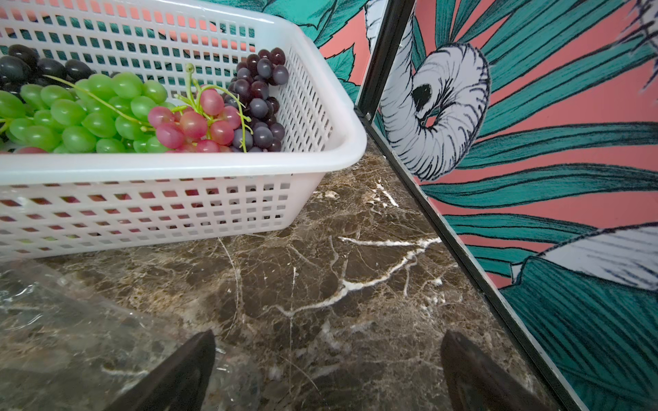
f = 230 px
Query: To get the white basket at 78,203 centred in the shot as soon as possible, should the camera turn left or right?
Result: left
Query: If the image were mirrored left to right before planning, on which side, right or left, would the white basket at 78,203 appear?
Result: right
